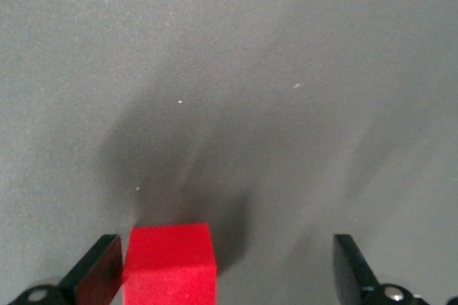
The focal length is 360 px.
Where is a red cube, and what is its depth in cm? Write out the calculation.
Pixel: (170, 267)
Edge pixels: (122, 282), (215, 282)
Size in pixels = 215 - 122 = 93 px
Real size: about 3.3 cm
Depth = focal length * real size / size in pixels = 360 * 3.3 / 93 = 12.8 cm
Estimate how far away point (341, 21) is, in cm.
16.2
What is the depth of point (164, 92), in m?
0.153
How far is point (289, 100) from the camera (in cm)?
16.4
